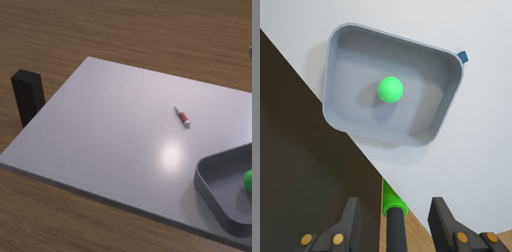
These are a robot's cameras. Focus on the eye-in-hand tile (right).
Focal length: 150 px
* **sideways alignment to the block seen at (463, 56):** 6.5 inches to the right.
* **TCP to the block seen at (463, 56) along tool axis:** 11.0 inches.
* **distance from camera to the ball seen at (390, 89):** 12.0 inches.
